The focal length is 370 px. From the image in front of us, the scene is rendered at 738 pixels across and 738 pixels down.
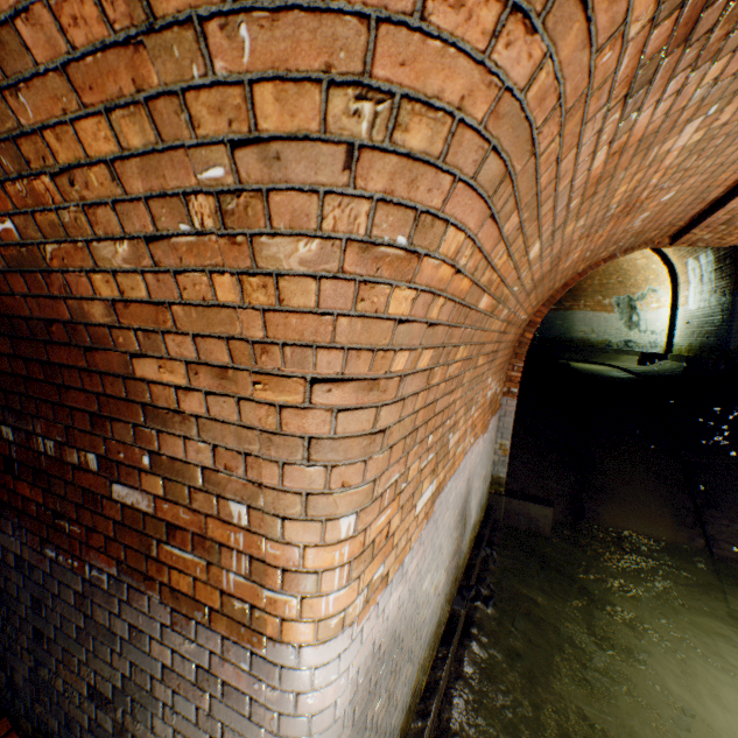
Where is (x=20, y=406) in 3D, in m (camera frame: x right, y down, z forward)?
(-1.64, 0.18, 1.76)

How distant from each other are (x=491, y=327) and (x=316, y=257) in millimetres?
1897

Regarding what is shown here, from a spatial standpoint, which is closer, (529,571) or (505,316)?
(505,316)

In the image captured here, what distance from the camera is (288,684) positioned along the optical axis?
127 cm

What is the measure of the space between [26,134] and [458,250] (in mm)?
1195

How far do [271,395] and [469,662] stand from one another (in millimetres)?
3701

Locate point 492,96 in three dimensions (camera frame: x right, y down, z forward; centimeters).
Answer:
(26, -57, 77)

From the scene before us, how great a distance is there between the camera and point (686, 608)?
16.3 ft

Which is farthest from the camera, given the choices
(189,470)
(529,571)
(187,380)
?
(529,571)

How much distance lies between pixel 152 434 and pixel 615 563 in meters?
6.77

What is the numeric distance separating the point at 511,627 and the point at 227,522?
13.6ft

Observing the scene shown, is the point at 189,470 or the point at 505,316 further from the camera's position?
the point at 505,316

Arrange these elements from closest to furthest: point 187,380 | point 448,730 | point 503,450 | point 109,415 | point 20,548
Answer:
point 187,380 → point 109,415 → point 20,548 → point 448,730 → point 503,450

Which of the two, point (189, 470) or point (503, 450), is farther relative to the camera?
point (503, 450)

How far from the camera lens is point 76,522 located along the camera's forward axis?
1.71 meters

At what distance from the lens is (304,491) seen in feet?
3.72

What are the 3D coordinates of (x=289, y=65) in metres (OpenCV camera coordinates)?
(-0.14, -0.55, 0.67)

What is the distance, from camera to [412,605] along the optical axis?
7.20 feet

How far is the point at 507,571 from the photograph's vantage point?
4942 mm

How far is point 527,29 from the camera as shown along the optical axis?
0.71 m

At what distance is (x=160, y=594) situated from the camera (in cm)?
150

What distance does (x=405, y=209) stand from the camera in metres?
0.85

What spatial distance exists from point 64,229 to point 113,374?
1.65 feet
